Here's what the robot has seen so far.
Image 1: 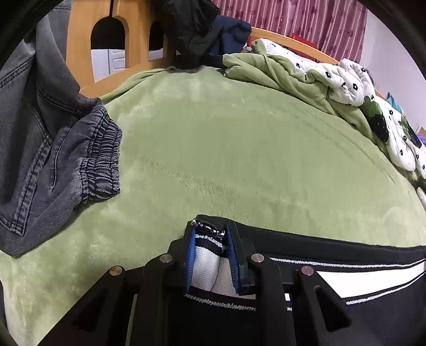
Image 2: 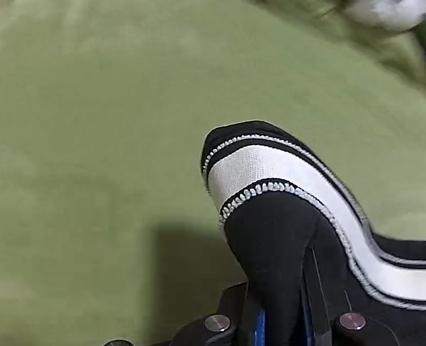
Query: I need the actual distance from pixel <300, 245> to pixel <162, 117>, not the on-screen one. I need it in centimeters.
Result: approx. 24 cm
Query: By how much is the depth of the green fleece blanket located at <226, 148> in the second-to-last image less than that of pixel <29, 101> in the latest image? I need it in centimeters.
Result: 5 cm
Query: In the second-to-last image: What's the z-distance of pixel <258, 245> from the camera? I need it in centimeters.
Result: approx. 12 cm
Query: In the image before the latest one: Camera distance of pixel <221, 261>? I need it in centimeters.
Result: approx. 11 cm
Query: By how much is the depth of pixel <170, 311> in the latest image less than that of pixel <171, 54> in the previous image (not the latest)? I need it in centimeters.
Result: 32 cm
